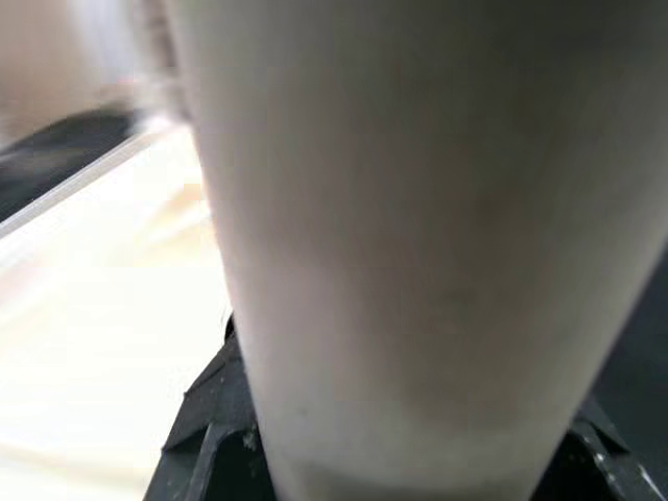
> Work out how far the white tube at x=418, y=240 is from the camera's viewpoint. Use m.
That's 0.046 metres.
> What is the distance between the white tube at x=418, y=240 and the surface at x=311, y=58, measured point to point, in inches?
0.9 inches or so.
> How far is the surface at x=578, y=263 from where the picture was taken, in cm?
4.7 centimetres from the camera.
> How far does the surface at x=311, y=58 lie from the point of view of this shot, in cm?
I'd estimate 4.4 centimetres.
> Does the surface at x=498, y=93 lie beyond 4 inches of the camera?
no
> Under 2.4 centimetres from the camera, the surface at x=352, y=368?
no
